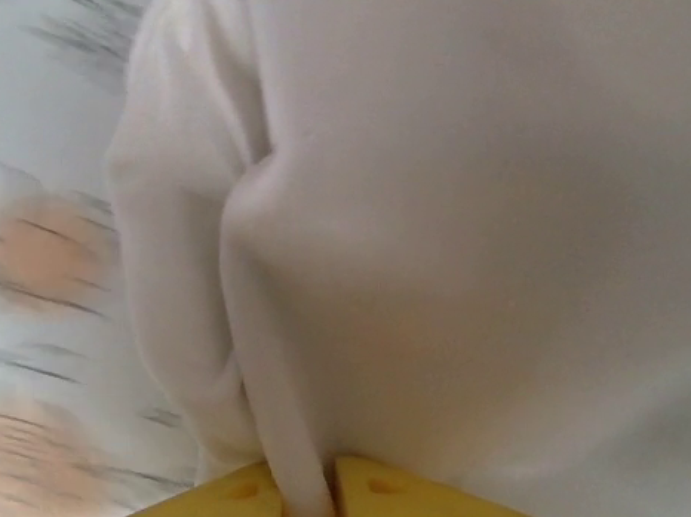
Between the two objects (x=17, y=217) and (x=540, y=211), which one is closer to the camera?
(x=17, y=217)

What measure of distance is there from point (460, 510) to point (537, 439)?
1.85 inches

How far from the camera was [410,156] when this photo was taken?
0.305ft

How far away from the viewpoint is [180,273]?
87 millimetres

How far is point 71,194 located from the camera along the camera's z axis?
0.266 feet

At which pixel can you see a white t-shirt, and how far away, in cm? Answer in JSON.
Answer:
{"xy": [494, 206], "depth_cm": 9.9}

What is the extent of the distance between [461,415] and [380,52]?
2.46 inches

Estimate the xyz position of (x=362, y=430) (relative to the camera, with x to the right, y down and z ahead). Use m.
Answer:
(0.003, 0.028, 0.094)

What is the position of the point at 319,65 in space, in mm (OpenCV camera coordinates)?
(-4, -29, 87)

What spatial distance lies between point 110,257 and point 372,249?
4.0 cm

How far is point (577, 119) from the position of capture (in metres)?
0.101

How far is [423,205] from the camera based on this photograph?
0.310 ft

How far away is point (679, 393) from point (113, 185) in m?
0.118

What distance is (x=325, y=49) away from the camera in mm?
87

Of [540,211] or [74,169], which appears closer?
[74,169]

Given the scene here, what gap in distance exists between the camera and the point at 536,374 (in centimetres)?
10.8

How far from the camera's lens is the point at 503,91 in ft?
0.316
